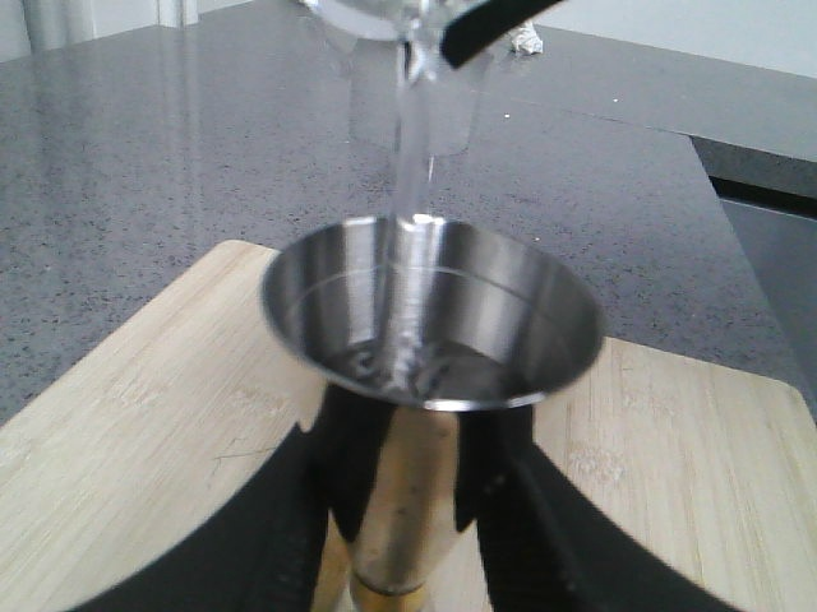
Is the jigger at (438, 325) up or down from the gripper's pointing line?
up
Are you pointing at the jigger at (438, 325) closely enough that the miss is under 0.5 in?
no
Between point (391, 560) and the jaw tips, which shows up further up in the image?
the jaw tips
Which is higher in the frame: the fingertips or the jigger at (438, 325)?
the jigger at (438, 325)
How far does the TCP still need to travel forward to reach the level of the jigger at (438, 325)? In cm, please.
about 0.6 cm
